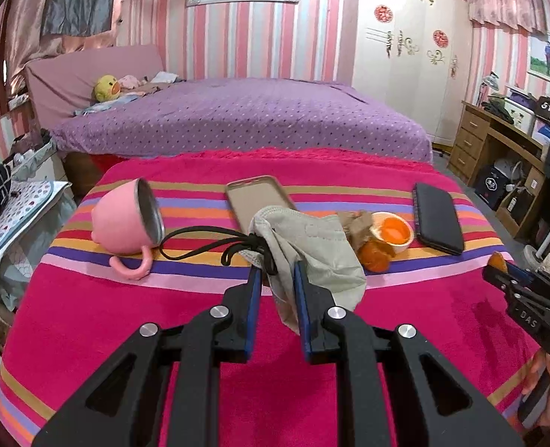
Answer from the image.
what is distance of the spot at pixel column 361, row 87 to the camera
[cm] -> 191 centimeters.
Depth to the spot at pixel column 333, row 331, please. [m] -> 0.07 meters.
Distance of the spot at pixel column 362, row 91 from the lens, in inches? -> 76 inches.
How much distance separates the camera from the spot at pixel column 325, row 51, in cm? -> 215 centimeters.
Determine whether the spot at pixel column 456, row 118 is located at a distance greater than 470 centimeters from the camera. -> No.
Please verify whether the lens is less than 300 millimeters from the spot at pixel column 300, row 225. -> Yes.
